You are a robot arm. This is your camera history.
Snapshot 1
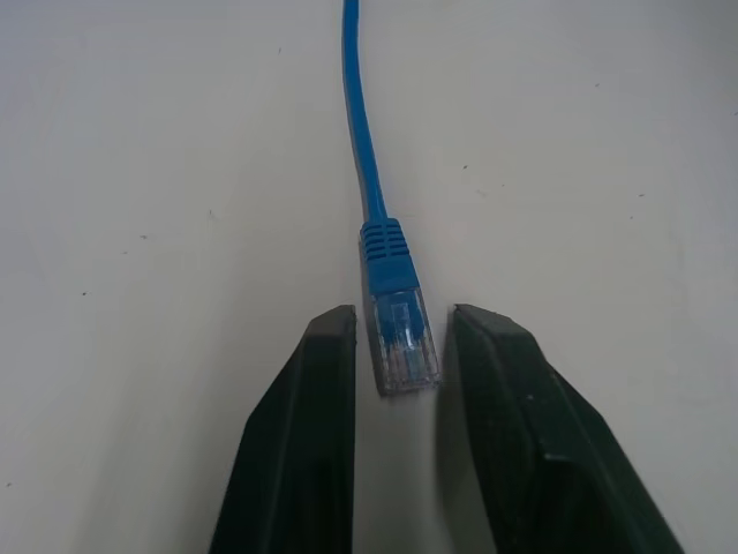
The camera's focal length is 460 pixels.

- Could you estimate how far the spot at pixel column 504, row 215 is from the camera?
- 11.8 centimeters
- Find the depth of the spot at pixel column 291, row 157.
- 12.6 centimeters
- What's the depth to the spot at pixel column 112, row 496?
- 9.1 centimeters
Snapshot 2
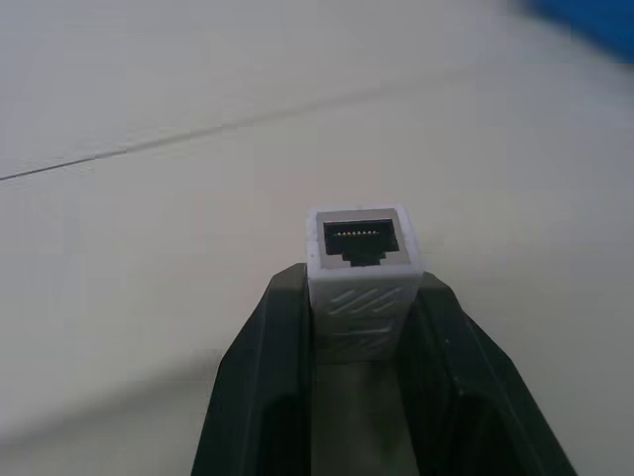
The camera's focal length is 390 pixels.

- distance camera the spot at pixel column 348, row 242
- 7.5 centimeters
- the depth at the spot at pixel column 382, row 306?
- 7.5 centimeters
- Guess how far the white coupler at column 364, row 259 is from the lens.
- 7.2 centimeters
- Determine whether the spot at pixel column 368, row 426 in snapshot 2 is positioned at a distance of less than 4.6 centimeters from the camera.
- no
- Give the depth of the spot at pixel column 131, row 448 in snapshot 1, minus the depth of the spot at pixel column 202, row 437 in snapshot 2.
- 4.0 centimeters
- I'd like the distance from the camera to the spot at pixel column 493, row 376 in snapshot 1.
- 7.2 centimeters
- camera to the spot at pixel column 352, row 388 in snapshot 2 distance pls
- 8.8 centimeters
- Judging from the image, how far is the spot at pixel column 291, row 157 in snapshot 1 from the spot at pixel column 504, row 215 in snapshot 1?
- 6.0 centimeters
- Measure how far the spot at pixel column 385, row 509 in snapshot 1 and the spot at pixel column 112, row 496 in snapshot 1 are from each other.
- 5.5 centimeters
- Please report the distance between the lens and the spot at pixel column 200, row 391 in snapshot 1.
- 10.0 centimeters
